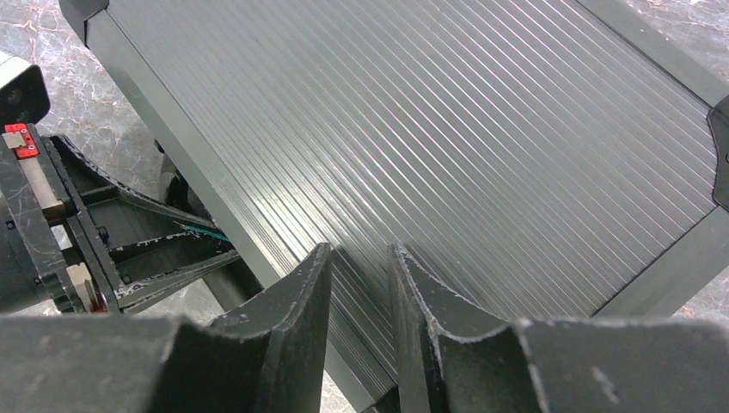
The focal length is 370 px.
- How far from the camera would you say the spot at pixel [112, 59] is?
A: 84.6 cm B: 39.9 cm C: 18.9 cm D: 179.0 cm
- C
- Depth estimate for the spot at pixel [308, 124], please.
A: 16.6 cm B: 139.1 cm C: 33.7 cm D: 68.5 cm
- A
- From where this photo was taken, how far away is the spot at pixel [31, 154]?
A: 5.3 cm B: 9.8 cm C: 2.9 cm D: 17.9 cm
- D
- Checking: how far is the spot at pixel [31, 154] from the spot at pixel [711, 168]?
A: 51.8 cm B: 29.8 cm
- B
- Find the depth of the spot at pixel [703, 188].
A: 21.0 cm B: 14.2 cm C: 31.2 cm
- B
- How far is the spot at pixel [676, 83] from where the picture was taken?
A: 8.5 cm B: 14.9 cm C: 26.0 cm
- B
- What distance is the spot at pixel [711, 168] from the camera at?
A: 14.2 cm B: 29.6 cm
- A
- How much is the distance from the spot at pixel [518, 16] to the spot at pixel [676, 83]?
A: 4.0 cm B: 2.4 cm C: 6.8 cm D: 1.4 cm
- C
